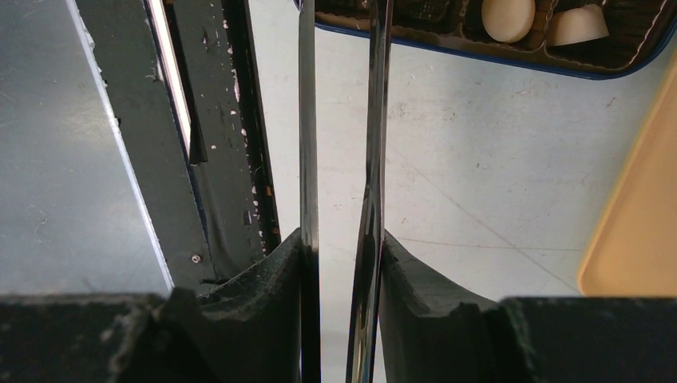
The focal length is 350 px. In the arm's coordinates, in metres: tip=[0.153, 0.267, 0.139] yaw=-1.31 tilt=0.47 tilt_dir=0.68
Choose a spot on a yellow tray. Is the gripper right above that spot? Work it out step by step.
Yellow tray: at (628, 266)
Going straight down, the gripper lands at: (376, 140)
Error right in the image ≈ 0.204 m
Error up in the image ≈ -0.094 m
Image right, in the arm's axes = (cos(yaw), sin(yaw)) = (cos(-1.31), sin(-1.31)) = (0.258, -0.966)
Image up, in the arm's axes = (-sin(yaw), cos(yaw)) = (0.966, 0.258)
Move = error right × image right + error up × image up = 0.204 × (0.258, -0.966) + (-0.094) × (0.966, 0.258) = (-0.038, -0.221) m
New position = tip + move = (0.153, 0.267) + (-0.038, -0.221) = (0.115, 0.046) m
Distance to move = √((-0.038)² + (-0.221)²) = 0.224 m
Lined up (within 0.02 m)? 0.224 ≥ 0.02, so no
